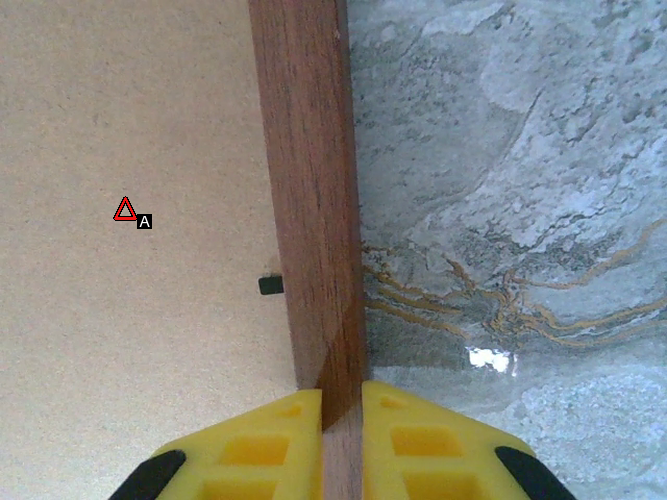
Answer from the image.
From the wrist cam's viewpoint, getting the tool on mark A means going up.
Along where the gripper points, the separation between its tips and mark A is 1.0 inches.
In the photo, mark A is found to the left of the gripper.
